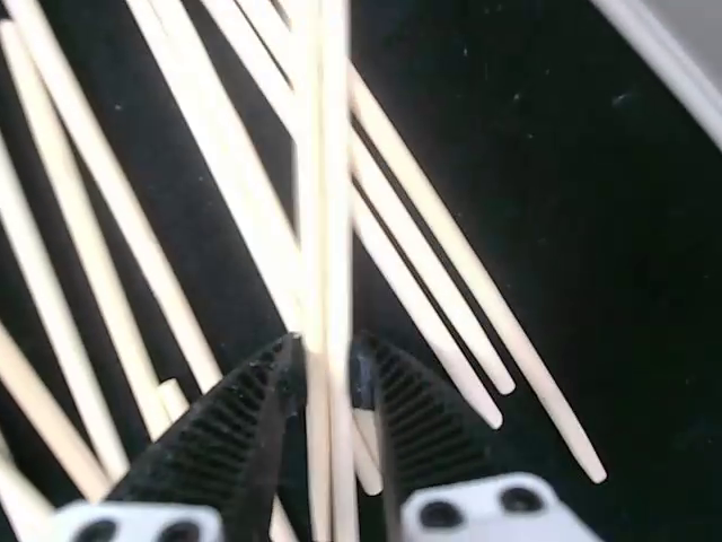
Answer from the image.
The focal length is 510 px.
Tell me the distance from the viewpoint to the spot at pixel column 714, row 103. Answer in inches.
5.2 inches
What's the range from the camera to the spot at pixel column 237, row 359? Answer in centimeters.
13.3 centimeters
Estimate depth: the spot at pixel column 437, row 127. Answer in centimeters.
12.6 centimeters
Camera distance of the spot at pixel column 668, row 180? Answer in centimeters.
13.5 centimeters
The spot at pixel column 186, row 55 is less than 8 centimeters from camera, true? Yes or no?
no
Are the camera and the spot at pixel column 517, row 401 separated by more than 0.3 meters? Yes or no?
no
